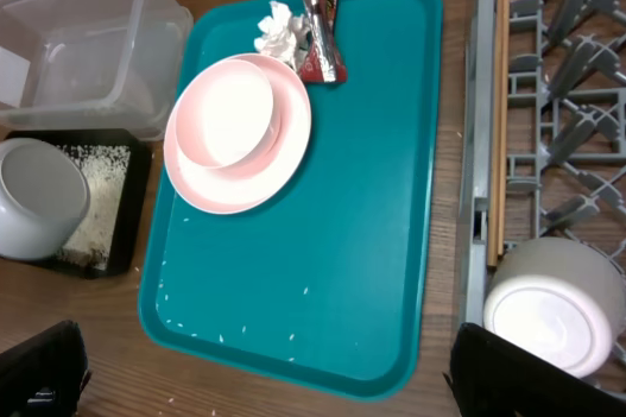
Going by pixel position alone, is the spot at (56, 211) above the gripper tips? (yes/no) yes
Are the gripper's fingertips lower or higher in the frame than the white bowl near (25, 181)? lower
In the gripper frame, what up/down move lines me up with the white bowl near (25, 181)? 5.4 cm down
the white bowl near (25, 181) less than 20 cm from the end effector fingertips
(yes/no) no
